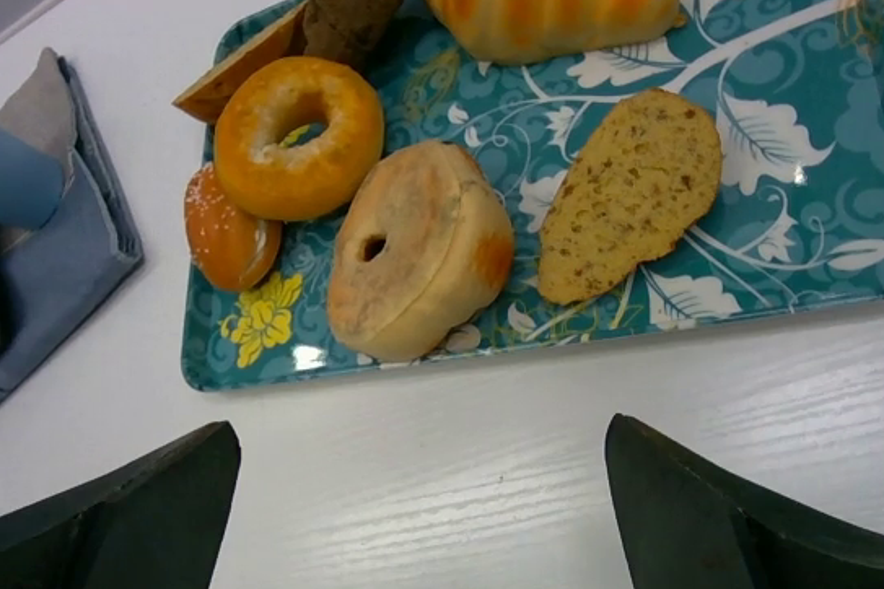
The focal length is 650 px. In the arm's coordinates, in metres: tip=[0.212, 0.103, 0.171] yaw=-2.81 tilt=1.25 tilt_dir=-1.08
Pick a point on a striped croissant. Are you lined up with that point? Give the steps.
Striped croissant: at (516, 12)
Where the gripper would land if it went straight down: (583, 503)
Error right in the image ≈ -0.002 m
Error up in the image ≈ 0.230 m
Image right, in the arm's axes = (cos(yaw), sin(yaw)) = (cos(-2.81), sin(-2.81)) = (-0.946, -0.326)
Image up, in the arm's axes = (-sin(yaw), cos(yaw)) = (0.326, -0.946)
Move = error right * image right + error up * image up = -0.002 * (-0.946, -0.326) + 0.230 * (0.326, -0.946) = (0.077, -0.217) m
Goal = tip + move = (0.212, 0.103) + (0.077, -0.217) = (0.289, -0.114) m
Length of the move = sqrt(0.077^2 + (-0.217)^2) = 0.230 m
Lined up (within 0.02 m)? 0.230 >= 0.02, so no
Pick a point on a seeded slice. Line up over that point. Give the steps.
Seeded slice: at (643, 178)
Where the gripper would land if it went straight down: (583, 503)
Error right in the image ≈ 0.045 m
Error up in the image ≈ 0.130 m
Image right, in the arm's axes = (cos(yaw), sin(yaw)) = (cos(-2.81), sin(-2.81)) = (-0.946, -0.326)
Image up, in the arm's axes = (-sin(yaw), cos(yaw)) = (0.326, -0.946)
Move = error right * image right + error up * image up = 0.045 * (-0.946, -0.326) + 0.130 * (0.326, -0.946) = (0.000, -0.138) m
Goal = tip + move = (0.212, 0.103) + (0.000, -0.138) = (0.212, -0.035) m
Length of the move = sqrt(0.000^2 + (-0.138)^2) = 0.138 m
Lined up to begin with (within 0.02 m)? 0.138 >= 0.02, so no
